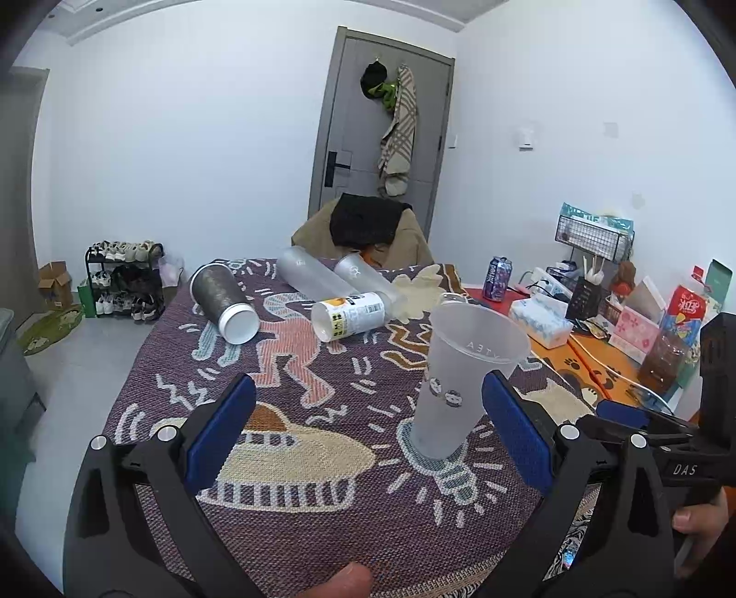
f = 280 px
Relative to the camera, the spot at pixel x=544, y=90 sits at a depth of 0.887 m.
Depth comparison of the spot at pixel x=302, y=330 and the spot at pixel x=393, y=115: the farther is the spot at pixel x=393, y=115.
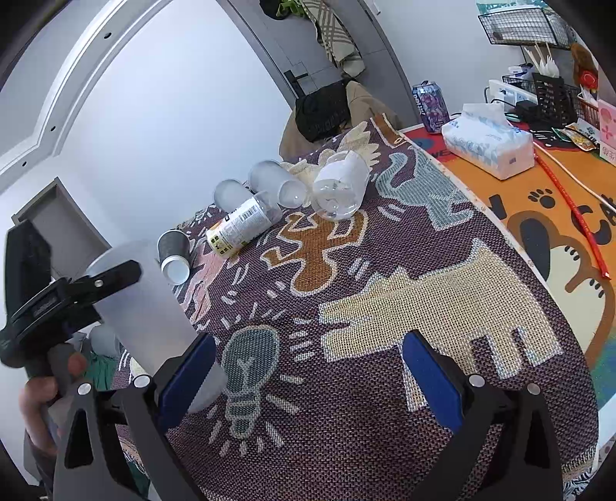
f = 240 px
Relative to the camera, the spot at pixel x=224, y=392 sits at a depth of 0.212 m.
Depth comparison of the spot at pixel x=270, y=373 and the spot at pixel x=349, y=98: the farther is the spot at pixel x=349, y=98.
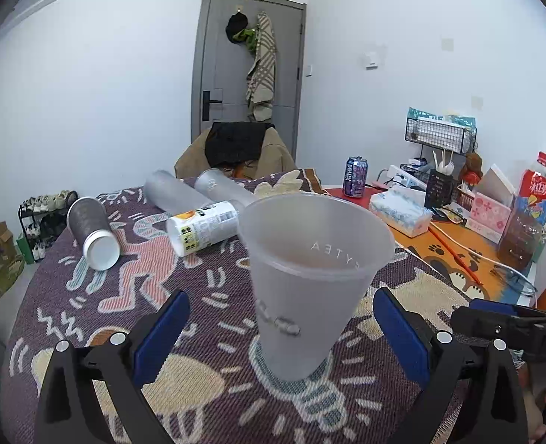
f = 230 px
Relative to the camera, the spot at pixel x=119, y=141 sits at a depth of 1.381 m.
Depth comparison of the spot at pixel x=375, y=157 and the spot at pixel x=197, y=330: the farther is the spot at pixel x=375, y=157.
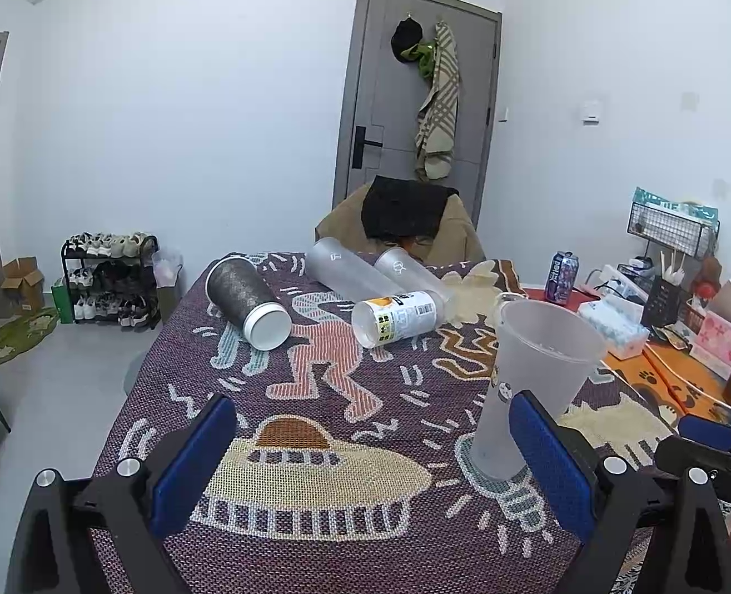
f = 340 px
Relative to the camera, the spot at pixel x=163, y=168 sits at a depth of 1.573 m.
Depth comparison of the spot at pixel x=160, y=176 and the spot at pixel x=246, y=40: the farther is the spot at pixel x=160, y=176.
